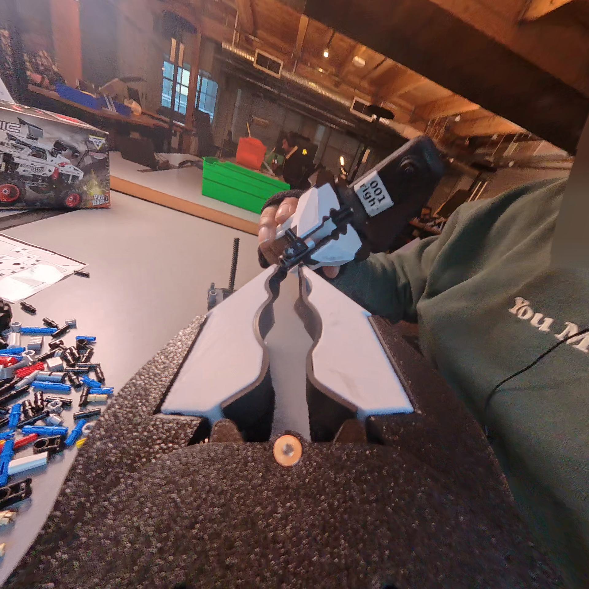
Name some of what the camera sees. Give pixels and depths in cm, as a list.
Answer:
- grey desk (153,255): 42.4 cm

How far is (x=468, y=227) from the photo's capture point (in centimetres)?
32.7

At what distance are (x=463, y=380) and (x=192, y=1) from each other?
6696 mm

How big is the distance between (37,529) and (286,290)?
390 mm

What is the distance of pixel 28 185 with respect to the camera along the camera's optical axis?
1.294 feet

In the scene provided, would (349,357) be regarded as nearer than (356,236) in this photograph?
Yes

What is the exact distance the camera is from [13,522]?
0.133m

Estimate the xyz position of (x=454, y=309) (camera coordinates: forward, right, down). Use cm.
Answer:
(28.0, 18.1, 1.8)

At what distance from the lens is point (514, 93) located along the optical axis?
3.361m

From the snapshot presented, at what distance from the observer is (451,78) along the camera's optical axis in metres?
3.289

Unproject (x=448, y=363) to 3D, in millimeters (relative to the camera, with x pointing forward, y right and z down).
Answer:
(266, 165, 74)

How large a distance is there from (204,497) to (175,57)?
19.589 ft

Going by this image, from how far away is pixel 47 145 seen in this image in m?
0.395

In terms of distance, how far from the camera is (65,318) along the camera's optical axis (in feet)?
0.834

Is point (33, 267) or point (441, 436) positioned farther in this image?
point (33, 267)

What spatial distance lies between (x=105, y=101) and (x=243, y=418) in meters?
3.777

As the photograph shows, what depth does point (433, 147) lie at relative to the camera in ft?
0.708

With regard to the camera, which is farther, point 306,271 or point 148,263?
point 148,263
